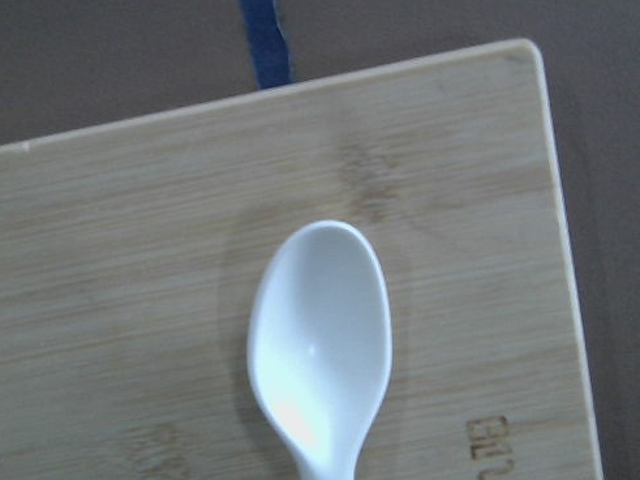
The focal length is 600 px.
Input: Let me check the distance from point column 144, row 398 to point column 409, row 342.
A) 27 mm
B) 103 mm
C) 66 mm
D) 43 mm
Output: C
Input: What's the straight distance from point column 82, row 309 over to point column 494, row 309?
A) 21 mm
B) 45 mm
C) 99 mm
Output: C
Input: Find the depth of point column 82, row 309.
A) 42 mm
B) 143 mm
C) 78 mm
D) 264 mm
Output: B
